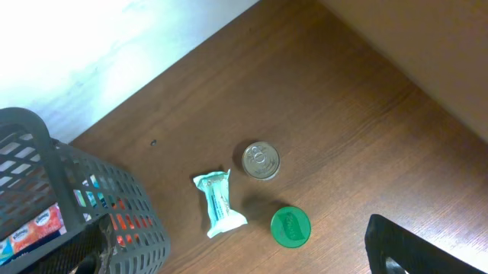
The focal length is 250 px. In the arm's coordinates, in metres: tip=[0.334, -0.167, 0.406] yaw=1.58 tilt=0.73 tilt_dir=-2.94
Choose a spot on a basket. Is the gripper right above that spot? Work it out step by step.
Basket: at (51, 174)
Going straight down, the gripper lands at: (275, 213)
Gap right in the picture: about -0.247 m
Gap up in the picture: about 0.042 m
Picture right, in the arm's axes = (cos(yaw), sin(yaw)) = (cos(1.58), sin(1.58)) = (-0.009, 1.000)
Picture up, in the arm's axes = (-sin(yaw), cos(yaw)) = (-1.000, -0.009)
Move = gap right * picture right + gap up * picture up = -0.247 * (-0.009, 1.000) + 0.042 * (-1.000, -0.009) = (-0.040, -0.247) m
Goal = tip + move = (0.334, -0.167) + (-0.040, -0.247) = (0.294, -0.414) m
Distance to move = sqrt((-0.040)^2 + (-0.247)^2) = 0.250 m
Lined up (within 0.02 m)? 0.250 >= 0.02, so no
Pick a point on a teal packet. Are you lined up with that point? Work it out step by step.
Teal packet: at (227, 219)
Going straight down, the gripper lands at: (275, 213)
Gap right in the picture: about -0.089 m
Gap up in the picture: about -0.012 m
Picture right, in the arm's axes = (cos(yaw), sin(yaw)) = (cos(1.58), sin(1.58)) = (-0.009, 1.000)
Picture up, in the arm's axes = (-sin(yaw), cos(yaw)) = (-1.000, -0.009)
Move = gap right * picture right + gap up * picture up = -0.089 * (-0.009, 1.000) + (-0.012) * (-1.000, -0.009) = (0.013, -0.089) m
Goal = tip + move = (0.334, -0.167) + (0.013, -0.089) = (0.347, -0.256) m
Distance to move = sqrt(0.013^2 + (-0.089)^2) = 0.090 m
Lined up (within 0.02 m)? 0.090 >= 0.02, so no
